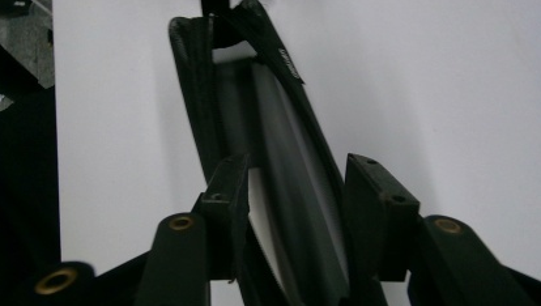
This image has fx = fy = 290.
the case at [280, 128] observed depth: 20.8 centimeters.
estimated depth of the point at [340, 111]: 21.1 centimeters.
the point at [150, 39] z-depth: 22.2 centimeters.
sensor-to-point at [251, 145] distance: 20.5 centimeters.
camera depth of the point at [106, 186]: 19.8 centimeters.
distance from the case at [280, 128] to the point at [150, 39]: 12.5 centimeters.
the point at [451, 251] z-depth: 5.9 centimeters.
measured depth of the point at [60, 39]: 22.1 centimeters.
